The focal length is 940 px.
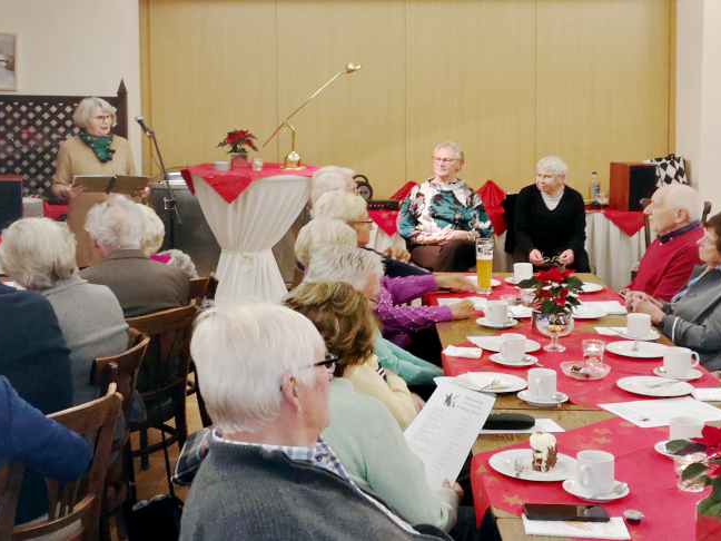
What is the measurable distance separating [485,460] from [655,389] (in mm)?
706

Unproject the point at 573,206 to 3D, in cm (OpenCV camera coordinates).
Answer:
(145, -44, 638)

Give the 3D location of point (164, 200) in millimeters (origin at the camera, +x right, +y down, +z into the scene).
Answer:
(-1453, -515, 7021)

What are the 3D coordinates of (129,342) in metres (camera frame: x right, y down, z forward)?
(-0.73, 0.23, 3.00)

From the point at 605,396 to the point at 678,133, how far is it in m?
5.49

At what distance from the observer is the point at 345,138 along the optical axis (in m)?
7.79

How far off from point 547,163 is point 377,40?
208 cm

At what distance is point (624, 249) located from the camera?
22.6ft

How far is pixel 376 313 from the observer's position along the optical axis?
354 centimetres

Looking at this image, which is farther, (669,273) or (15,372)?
(669,273)

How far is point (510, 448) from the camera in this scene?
209 centimetres

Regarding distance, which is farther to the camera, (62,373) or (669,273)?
(669,273)

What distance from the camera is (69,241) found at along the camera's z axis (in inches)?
117

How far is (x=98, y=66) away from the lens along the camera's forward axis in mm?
7144

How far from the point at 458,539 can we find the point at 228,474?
1.00m

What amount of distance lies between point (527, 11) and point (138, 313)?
5.28 m

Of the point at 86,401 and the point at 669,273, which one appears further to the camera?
the point at 669,273

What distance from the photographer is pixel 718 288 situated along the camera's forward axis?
3.47 meters

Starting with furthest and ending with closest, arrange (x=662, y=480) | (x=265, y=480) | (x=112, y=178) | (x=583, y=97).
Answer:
(x=583, y=97)
(x=112, y=178)
(x=662, y=480)
(x=265, y=480)

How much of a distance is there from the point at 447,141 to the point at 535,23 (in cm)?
141

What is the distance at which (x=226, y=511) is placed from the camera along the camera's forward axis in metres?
1.29

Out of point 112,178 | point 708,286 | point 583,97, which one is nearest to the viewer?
point 708,286

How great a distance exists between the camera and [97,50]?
7136mm
